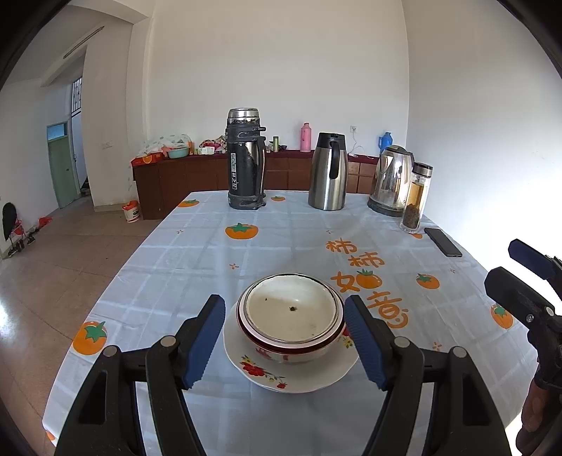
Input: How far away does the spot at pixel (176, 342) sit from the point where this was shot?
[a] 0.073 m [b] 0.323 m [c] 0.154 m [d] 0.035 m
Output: a
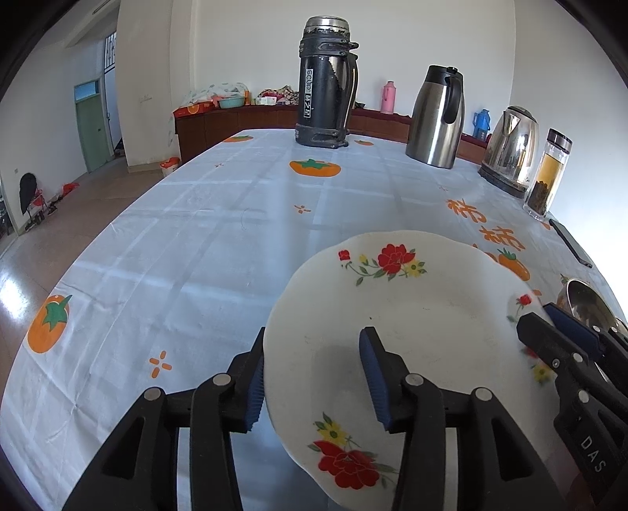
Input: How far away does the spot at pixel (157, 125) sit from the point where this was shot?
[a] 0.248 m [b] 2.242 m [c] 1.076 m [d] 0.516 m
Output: b
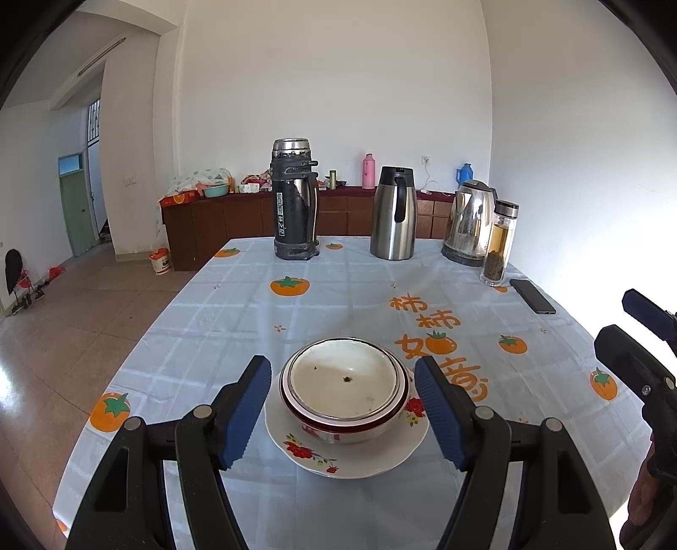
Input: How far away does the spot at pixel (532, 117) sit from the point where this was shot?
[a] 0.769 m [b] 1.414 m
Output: b
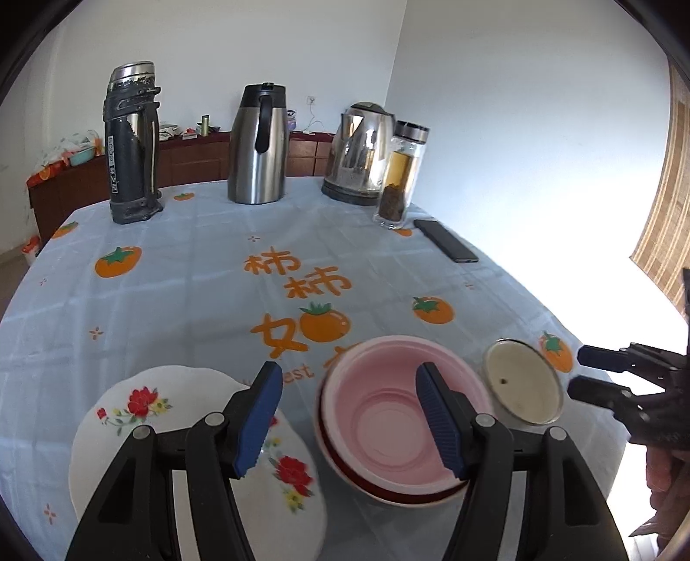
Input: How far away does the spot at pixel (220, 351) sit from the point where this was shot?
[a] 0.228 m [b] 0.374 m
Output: a
